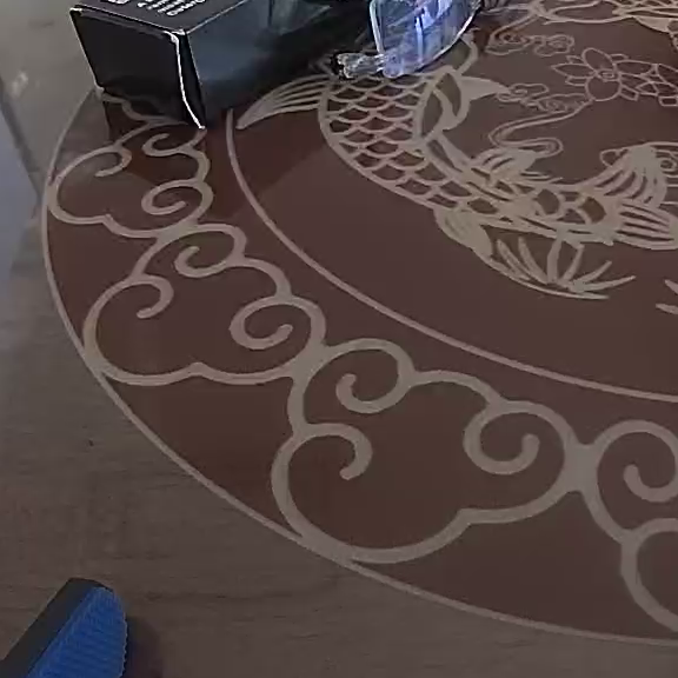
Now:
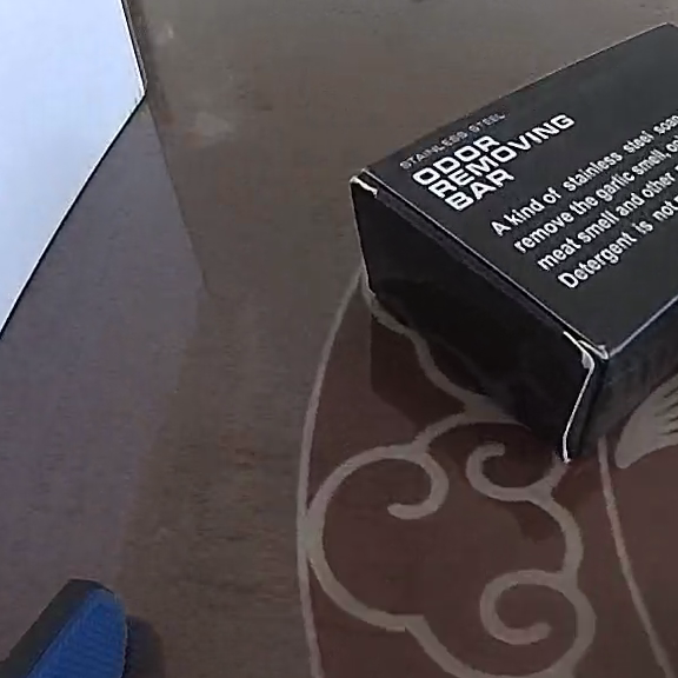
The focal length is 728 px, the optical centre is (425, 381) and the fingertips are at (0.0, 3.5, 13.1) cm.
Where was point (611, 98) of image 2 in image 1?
out of view
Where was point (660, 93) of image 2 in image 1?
out of view
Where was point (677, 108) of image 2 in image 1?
out of view
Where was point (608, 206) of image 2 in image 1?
out of view
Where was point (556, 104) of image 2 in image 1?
out of view
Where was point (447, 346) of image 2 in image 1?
[142, 98]
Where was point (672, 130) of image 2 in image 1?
out of view
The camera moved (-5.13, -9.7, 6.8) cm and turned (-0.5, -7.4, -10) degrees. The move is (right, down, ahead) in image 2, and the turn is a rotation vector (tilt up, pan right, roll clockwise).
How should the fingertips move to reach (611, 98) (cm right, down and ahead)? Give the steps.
Same point in image 1: out of view, so can't triangulate
Depth by eye ≈ 14.3 cm
Right of the camera ≈ 4.0 cm
Down from the camera ≈ -6.0 cm
Offset = (right, down, depth) − fingertips = (4.0, -6.0, 14.3) − (0.0, 3.5, 13.1) = (4.0, -9.5, 1.2) cm
If I closed now, would that point be between the fingertips? no
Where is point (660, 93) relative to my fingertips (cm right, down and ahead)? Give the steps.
Same point in image 1: out of view, so can't triangulate
Depth by eye ≈ 14.4 cm
Right of the camera ≈ 5.1 cm
Down from the camera ≈ -6.3 cm
Offset = (right, down, depth) − fingertips = (5.1, -6.3, 14.4) − (0.0, 3.5, 13.1) = (5.1, -9.8, 1.3) cm
If I closed now, would that point be between the fingertips? no
